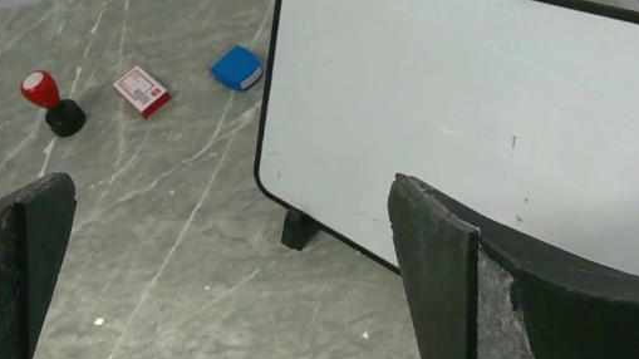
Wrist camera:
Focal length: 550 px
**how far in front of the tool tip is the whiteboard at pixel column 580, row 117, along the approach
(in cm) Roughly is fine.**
Estimated 11 cm.

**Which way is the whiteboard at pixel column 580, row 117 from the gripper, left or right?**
The whiteboard at pixel column 580, row 117? right.

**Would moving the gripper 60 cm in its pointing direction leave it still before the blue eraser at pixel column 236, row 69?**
nope

